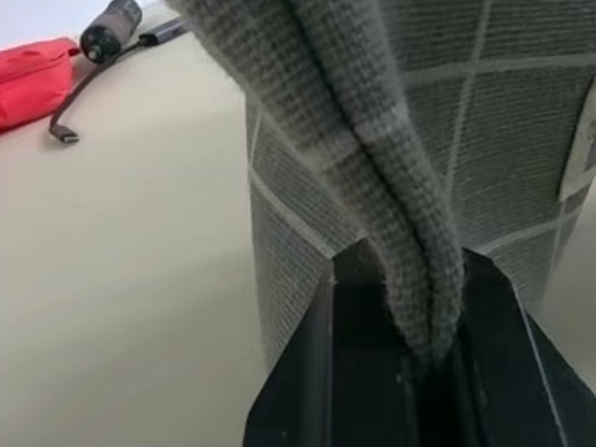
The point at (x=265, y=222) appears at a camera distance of 125 mm.
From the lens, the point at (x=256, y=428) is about 62 mm away.
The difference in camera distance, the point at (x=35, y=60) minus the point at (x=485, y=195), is 356 mm.
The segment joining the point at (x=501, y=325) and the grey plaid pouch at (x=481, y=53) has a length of 55 mm.
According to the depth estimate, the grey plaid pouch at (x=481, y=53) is 107 mm from the camera.
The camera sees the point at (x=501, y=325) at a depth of 66 mm.
